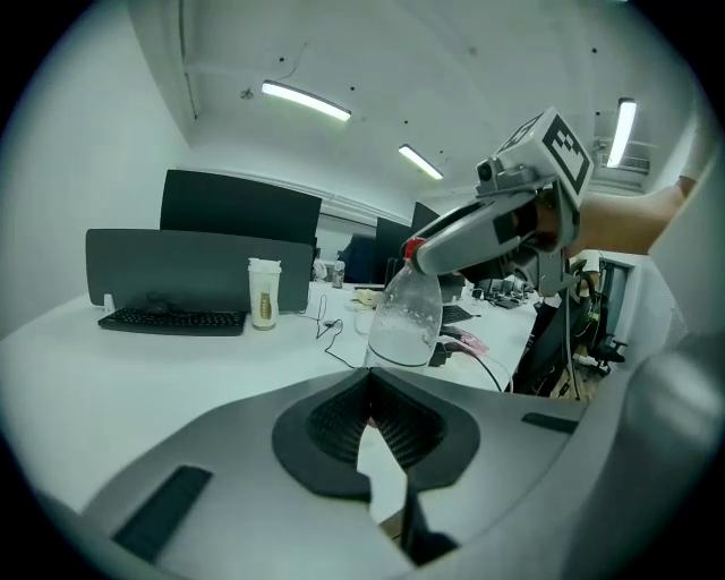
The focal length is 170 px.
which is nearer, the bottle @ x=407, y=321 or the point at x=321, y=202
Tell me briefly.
the bottle @ x=407, y=321
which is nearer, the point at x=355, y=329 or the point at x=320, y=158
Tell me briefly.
the point at x=355, y=329
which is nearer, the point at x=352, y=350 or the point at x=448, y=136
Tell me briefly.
the point at x=352, y=350
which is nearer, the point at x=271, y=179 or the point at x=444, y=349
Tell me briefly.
the point at x=444, y=349
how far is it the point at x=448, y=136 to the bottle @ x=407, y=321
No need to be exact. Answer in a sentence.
It's about 356 centimetres.
